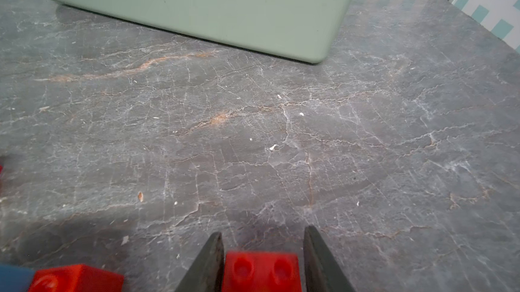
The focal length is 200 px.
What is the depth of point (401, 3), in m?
0.399
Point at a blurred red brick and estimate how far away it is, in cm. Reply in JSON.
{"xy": [259, 282], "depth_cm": 7.3}
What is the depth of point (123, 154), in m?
0.155
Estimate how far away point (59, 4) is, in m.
0.292
